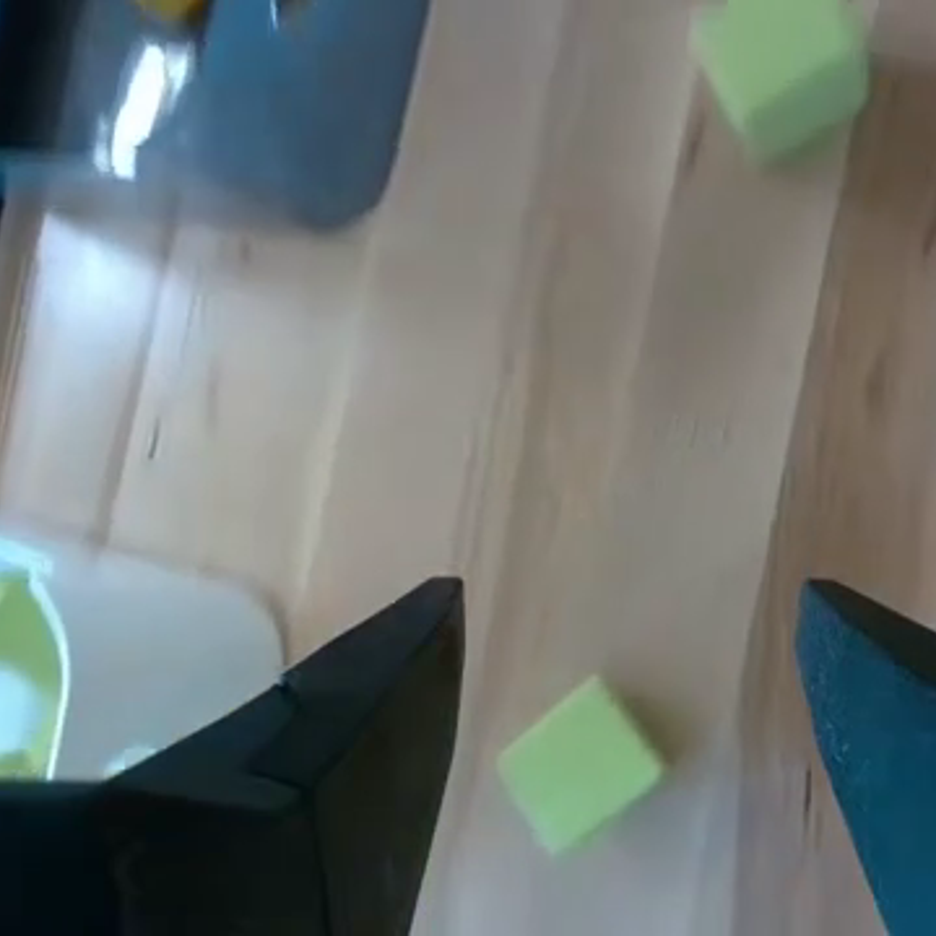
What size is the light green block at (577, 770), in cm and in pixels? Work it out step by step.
True span ~ 2.8 cm
Edges: (541, 721), (612, 817)
Span in the image = sqrt((612 - 541)**2 + (817 - 721)**2) = 119 px
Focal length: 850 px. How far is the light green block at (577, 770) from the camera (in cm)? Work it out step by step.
Depth = focal length * true span / span in the image = 850 * 2.8 / 119 = 20.0 cm
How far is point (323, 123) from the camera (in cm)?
23.0
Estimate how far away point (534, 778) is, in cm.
21.1
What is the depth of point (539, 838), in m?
0.226
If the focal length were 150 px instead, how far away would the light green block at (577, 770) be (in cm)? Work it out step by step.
Depth = focal length * true span / span in the image = 150 * 2.8 / 119 = 3.5 cm
